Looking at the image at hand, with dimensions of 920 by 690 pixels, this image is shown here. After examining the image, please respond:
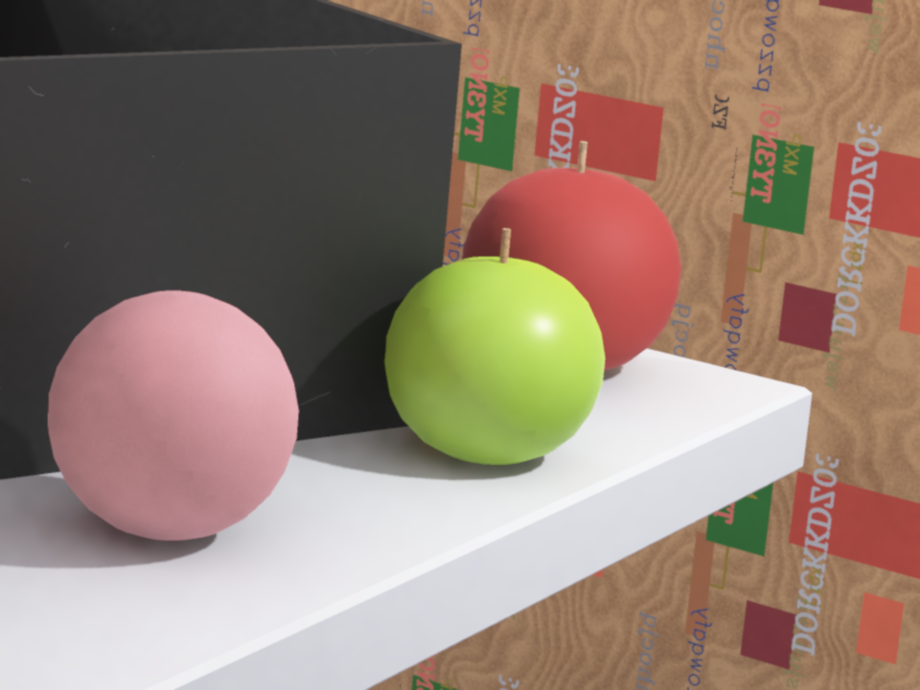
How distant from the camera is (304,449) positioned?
84.5 cm

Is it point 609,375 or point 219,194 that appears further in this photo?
point 609,375

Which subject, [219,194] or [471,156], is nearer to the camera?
[219,194]

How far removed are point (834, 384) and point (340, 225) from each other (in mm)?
548

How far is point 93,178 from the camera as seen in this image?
787 millimetres

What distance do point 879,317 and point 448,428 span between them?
53.8 centimetres

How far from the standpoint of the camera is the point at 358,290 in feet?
2.791

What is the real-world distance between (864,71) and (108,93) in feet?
1.957

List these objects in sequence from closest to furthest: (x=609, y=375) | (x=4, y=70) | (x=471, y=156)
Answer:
(x=4, y=70) → (x=609, y=375) → (x=471, y=156)

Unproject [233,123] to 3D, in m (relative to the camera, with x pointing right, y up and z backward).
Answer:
(-0.065, 0.064, -0.808)

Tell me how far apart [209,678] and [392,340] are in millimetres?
180

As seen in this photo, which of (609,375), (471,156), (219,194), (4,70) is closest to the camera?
(4,70)

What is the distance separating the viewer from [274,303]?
0.834 m

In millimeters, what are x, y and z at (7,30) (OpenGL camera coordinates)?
(-173, 121, -1082)

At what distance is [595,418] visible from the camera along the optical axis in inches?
35.49

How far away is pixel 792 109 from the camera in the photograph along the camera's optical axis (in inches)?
52.24

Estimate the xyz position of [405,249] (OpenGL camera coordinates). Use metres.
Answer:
(-0.016, 0.029, -0.857)

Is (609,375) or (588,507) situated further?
(609,375)

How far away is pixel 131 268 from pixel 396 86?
0.099 m

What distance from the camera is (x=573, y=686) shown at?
1.455 meters

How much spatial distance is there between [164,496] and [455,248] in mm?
723

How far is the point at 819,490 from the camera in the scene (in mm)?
1357

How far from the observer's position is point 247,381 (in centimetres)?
73.3
